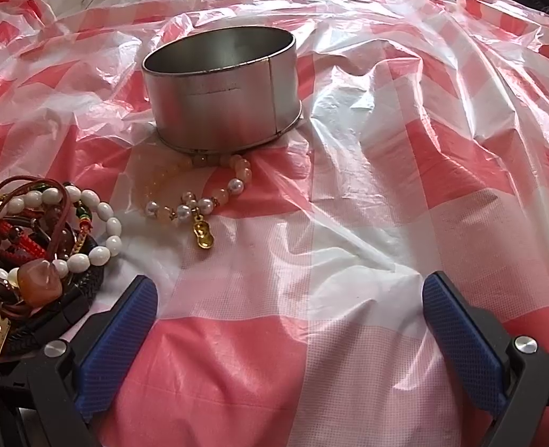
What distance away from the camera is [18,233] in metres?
0.11

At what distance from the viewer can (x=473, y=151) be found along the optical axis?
0.450 feet

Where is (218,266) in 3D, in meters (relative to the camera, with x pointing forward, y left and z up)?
(0.131, 0.023, -0.018)

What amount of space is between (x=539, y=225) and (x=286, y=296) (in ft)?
0.34

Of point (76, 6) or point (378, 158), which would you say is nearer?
point (378, 158)

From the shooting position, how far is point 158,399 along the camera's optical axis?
8.8cm

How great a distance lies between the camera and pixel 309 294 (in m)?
0.12

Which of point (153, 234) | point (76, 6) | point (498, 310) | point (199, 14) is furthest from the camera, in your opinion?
point (76, 6)

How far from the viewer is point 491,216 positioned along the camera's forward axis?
11.0cm

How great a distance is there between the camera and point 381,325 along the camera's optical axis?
10.3 cm

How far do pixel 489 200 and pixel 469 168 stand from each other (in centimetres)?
2.0

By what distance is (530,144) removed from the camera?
12.8 centimetres

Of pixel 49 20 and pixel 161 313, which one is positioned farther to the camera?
pixel 49 20

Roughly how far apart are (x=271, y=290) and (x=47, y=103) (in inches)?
9.21

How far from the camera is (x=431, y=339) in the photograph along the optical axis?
0.318ft

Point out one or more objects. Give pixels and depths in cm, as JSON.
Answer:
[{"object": "round metal tin", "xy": [223, 85], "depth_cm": 15.3}, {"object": "red-and-white checked plastic sheet", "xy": [395, 205], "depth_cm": 13.8}]

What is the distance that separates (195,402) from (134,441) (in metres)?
0.03

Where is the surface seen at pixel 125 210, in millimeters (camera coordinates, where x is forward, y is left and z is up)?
(158, 78, 5)
